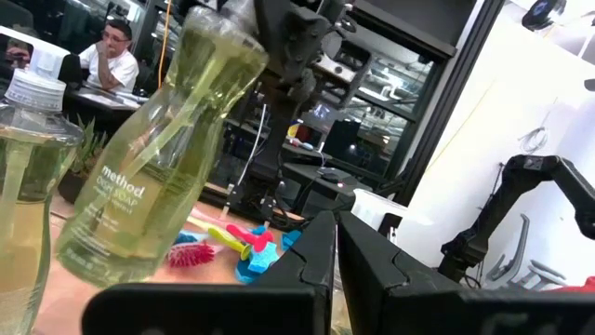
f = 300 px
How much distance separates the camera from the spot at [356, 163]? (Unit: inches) 125.6 in
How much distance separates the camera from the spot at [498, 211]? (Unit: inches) 29.5 in
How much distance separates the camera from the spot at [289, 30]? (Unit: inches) 9.8 in
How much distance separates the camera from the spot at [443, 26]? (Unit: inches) 103.1 in
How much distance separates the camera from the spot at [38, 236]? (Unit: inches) 7.7 in
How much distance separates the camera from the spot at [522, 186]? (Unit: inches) 27.7 in
